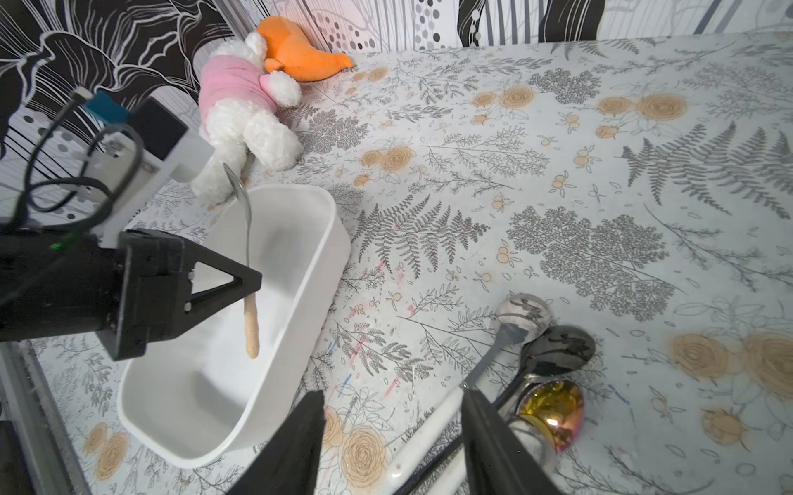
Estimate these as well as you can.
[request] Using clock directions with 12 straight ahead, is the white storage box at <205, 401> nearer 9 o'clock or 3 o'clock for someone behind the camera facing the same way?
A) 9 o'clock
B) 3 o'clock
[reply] A) 9 o'clock
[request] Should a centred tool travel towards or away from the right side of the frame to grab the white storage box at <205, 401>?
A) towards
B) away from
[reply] B) away from
